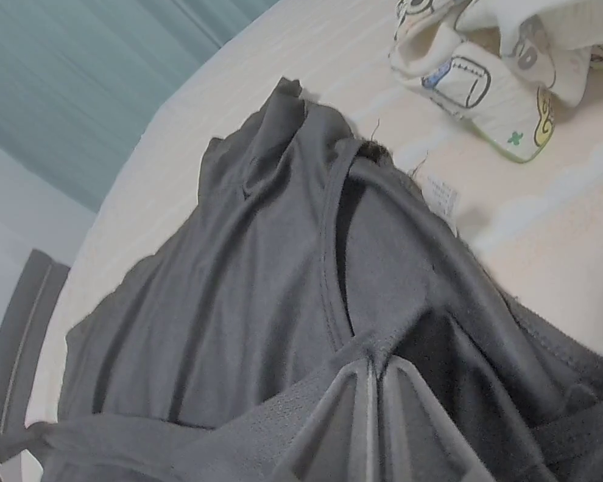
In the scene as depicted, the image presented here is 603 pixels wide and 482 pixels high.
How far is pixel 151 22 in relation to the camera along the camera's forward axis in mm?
1336

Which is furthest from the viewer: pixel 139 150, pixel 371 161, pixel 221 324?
pixel 139 150

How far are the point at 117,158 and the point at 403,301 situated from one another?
2.374m

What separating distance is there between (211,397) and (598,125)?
0.884 feet

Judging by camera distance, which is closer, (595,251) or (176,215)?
(595,251)

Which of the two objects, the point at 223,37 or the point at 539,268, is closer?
the point at 539,268

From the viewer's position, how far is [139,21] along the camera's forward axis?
1.327 meters

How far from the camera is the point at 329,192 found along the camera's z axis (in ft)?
0.609

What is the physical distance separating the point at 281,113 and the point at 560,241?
0.246 metres

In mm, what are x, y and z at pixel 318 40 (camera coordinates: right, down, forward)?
(15, -297, 417)

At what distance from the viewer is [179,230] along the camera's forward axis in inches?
13.53

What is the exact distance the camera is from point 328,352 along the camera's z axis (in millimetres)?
153

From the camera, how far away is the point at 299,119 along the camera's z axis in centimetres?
27.7

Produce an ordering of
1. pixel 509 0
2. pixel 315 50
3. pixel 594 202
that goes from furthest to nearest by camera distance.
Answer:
pixel 315 50, pixel 594 202, pixel 509 0

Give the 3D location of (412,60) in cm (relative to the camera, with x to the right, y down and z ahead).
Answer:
(5.3, -8.9, 13.3)

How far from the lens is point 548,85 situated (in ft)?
0.323

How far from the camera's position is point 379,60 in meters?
0.269

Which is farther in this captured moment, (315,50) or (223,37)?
(223,37)

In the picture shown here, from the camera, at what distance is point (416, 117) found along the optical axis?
19.7 cm

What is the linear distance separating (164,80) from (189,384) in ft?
5.985

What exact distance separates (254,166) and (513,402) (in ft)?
0.810

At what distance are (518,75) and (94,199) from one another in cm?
279.7

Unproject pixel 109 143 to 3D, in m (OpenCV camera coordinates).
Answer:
(-1.298, -0.595, 1.930)
